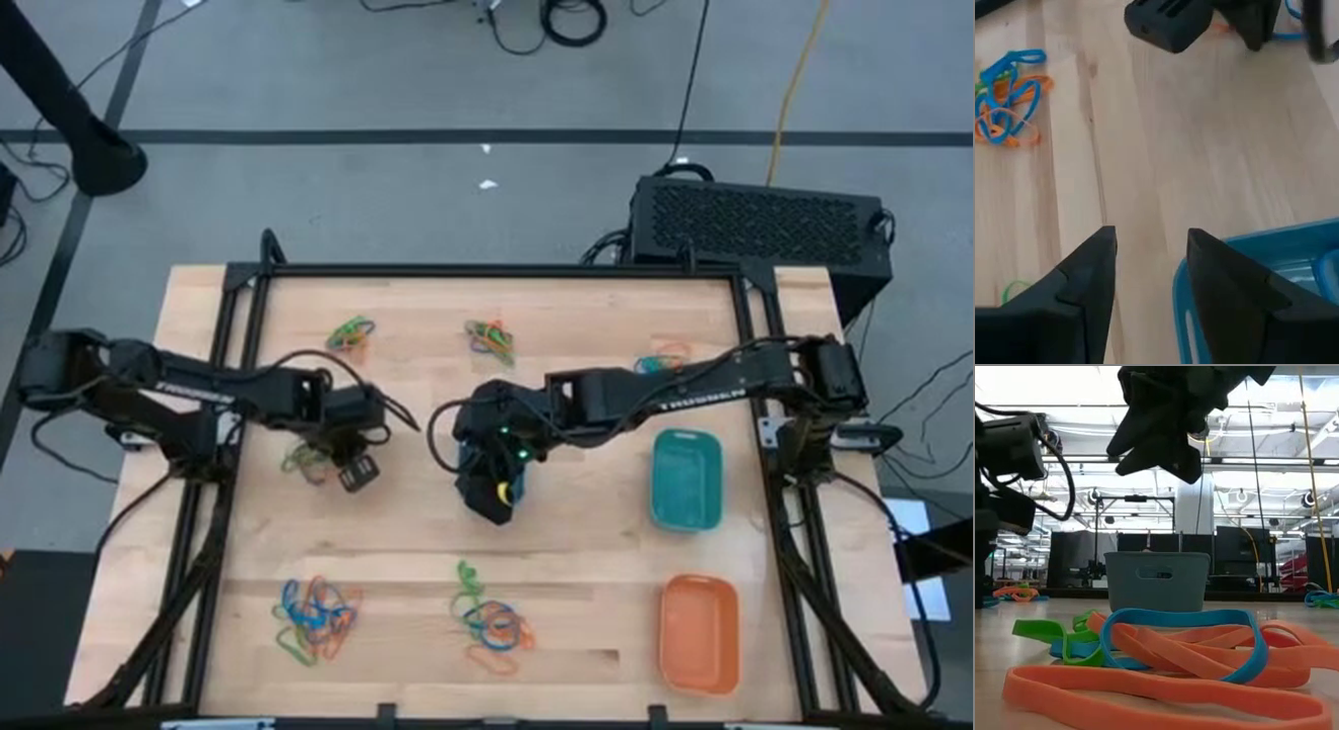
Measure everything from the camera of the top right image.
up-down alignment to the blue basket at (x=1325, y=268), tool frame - Down by 0.069 m.
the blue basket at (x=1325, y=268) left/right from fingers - Right by 0.119 m.
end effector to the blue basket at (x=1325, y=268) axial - 0.080 m.
